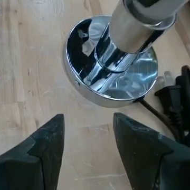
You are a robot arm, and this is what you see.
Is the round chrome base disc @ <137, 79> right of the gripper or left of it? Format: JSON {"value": "right"}
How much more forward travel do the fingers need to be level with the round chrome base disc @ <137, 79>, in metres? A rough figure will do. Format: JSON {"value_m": 0.07}
